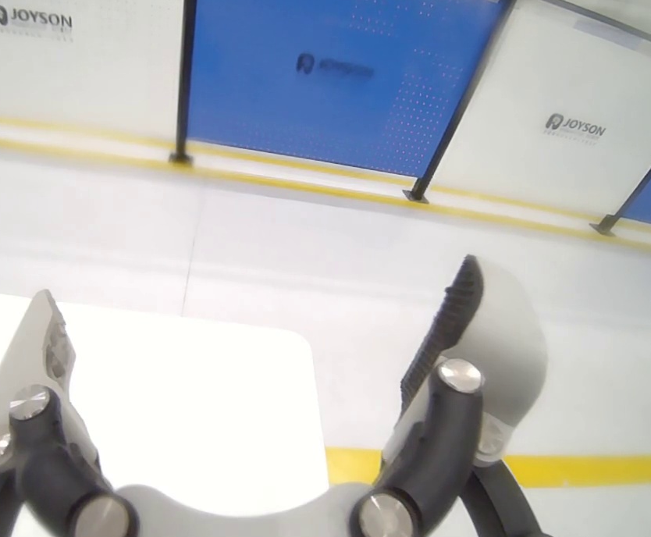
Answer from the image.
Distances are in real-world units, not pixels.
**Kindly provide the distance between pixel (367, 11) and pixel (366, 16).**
0.02 m

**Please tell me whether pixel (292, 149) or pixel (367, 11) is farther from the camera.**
Pixel (292, 149)

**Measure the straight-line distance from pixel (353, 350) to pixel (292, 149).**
1.24 m

